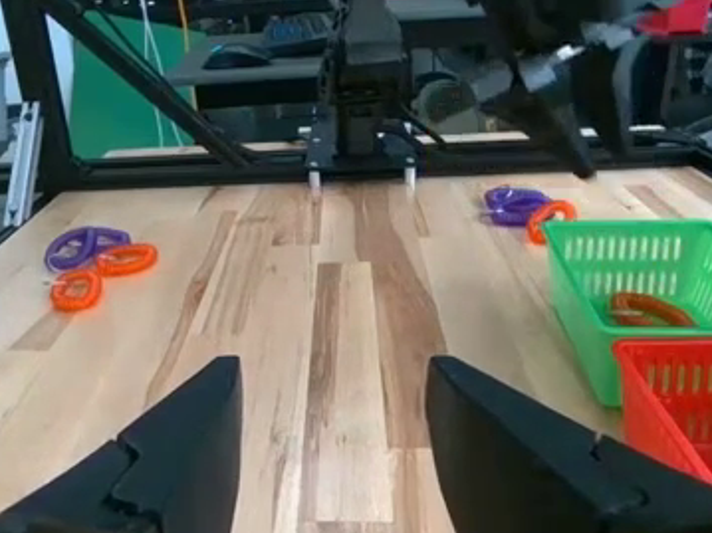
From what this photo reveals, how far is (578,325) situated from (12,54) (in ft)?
2.099

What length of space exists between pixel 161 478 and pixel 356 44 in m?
0.655

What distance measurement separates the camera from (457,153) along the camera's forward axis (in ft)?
2.514

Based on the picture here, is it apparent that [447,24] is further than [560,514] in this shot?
Yes

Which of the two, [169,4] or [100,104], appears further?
[169,4]

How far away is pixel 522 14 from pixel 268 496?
0.316 meters

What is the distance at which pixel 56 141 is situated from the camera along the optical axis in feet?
2.350

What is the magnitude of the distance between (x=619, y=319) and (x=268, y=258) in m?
0.275

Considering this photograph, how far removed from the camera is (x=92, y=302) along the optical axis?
19.21 inches

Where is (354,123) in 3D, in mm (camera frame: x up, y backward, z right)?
(159, -725, -5)

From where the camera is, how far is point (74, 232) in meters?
0.609

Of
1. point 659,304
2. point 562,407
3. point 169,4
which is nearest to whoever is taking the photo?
point 562,407

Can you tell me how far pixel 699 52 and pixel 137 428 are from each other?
3213 mm

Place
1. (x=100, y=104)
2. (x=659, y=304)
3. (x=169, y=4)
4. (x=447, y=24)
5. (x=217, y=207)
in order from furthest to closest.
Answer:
(x=169, y=4), (x=100, y=104), (x=447, y=24), (x=217, y=207), (x=659, y=304)

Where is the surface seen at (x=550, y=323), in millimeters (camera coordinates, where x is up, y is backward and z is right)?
(-39, -456, 129)

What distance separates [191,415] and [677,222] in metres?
0.452

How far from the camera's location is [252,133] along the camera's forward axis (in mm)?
1130

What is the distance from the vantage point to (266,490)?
1.028 feet

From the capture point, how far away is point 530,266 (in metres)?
0.537

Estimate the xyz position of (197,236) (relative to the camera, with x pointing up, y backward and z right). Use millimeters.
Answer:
(29, -606, -154)

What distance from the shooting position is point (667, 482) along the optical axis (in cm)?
6.8

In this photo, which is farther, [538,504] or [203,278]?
[203,278]

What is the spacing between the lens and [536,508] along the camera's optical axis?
73 millimetres
